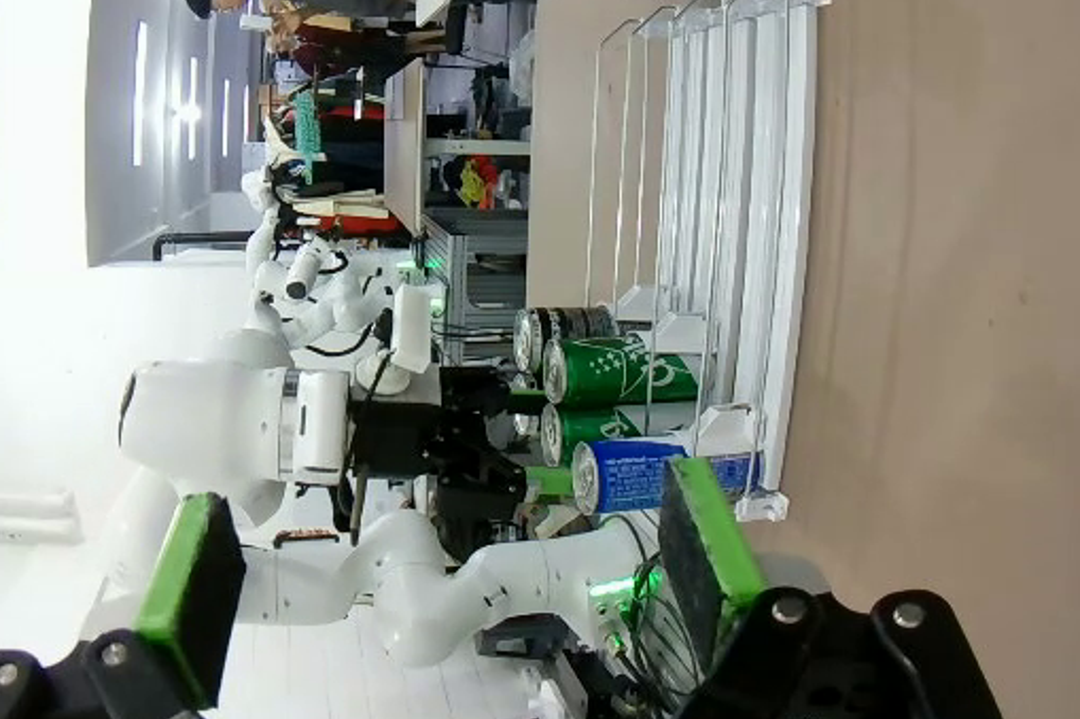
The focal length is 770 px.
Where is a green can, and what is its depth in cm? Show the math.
Pixel: (590, 372)
Edge pixels: (620, 338), (624, 402)
Apparent size = sqrt((624 - 620)**2 + (402 - 338)**2) = 64 px
Real size ~ 5.0 cm
Distance from the camera = focal length * real size / apparent size = 770 * 5.0 / 64 = 60.2 cm
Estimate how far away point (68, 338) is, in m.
3.886
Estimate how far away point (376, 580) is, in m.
1.038
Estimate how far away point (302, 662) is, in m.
3.291
